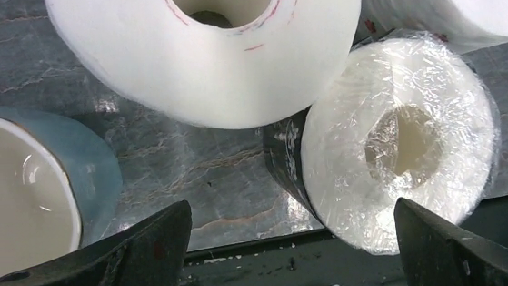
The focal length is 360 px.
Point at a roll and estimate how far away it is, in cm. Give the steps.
Position in the image: (122, 5)
Edge pixels: (62, 37), (353, 37)
Span in pixels = 353 - 62 = 291 px
True span ≈ 10.0 cm
Depth = focal length × true span / span in pixels = 360 × 10.0 / 291 = 12.4 cm
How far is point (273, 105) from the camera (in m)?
0.133
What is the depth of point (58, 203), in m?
0.209
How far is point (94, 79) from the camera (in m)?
0.219
